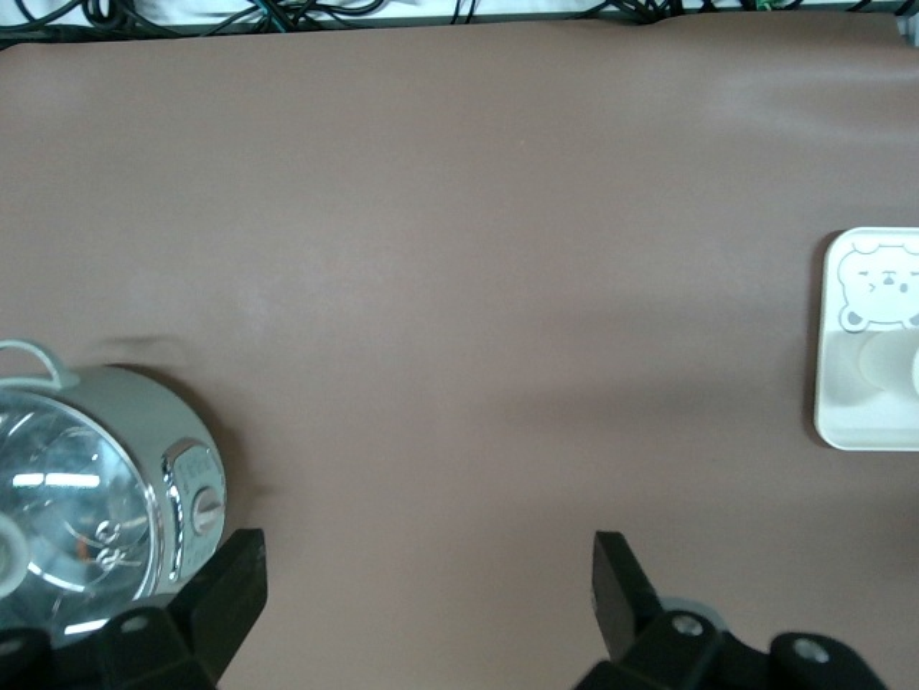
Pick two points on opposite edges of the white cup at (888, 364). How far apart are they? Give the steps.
Physical size ≈ 5.8 cm
Opposite edges: (888, 331), (888, 390)
Size in pixels = 390 − 331 = 59 px
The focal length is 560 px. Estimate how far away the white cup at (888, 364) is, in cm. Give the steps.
Distance from the camera = focal length × physical size ÷ size in pixels = 560 × 5.8 ÷ 59 = 55.1 cm
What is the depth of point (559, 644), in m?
0.58
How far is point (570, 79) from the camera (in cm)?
54.0
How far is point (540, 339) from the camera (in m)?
0.56
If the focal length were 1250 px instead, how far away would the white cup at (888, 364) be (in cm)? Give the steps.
Distance from the camera = focal length × physical size ÷ size in pixels = 1250 × 5.8 ÷ 59 = 122.9 cm
